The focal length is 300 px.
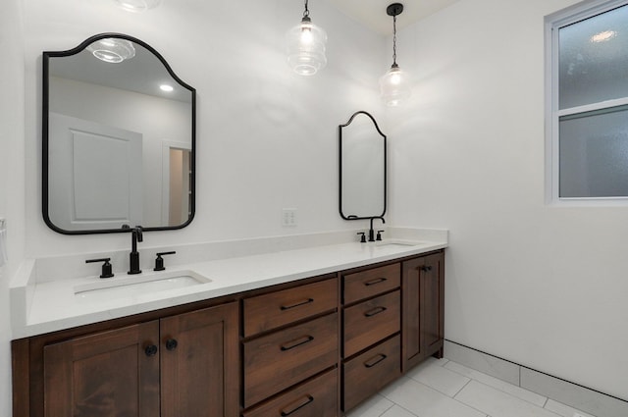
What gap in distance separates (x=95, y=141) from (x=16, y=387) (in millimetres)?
987

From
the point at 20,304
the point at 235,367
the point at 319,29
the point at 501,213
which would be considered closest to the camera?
the point at 20,304

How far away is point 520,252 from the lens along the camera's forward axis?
206 centimetres

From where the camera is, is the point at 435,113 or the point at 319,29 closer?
the point at 319,29

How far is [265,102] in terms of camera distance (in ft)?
6.52

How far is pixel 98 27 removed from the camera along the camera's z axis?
139 cm

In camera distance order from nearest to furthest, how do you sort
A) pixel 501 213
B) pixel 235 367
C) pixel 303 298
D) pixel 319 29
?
1. pixel 235 367
2. pixel 303 298
3. pixel 319 29
4. pixel 501 213

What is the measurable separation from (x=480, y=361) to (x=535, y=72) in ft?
6.69

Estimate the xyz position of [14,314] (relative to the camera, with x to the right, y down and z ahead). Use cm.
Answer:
(-80, 28, 81)

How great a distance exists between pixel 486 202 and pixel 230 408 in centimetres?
206

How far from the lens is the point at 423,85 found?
257 centimetres

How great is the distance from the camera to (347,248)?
2172mm

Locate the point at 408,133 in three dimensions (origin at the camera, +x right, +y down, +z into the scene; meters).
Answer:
(0.83, -0.66, 2.68)

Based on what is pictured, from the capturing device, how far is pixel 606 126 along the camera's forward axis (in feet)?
6.02

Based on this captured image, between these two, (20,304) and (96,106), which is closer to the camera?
(20,304)

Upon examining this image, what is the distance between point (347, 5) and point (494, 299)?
2493mm

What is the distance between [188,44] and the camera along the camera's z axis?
1671mm

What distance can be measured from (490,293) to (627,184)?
40.4 inches

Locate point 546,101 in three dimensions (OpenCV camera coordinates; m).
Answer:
(1.51, -0.69, 1.97)

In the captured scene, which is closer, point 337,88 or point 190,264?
point 190,264

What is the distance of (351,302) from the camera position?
1.66 m

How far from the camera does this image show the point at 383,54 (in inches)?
112

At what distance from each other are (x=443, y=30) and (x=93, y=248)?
2.82 metres
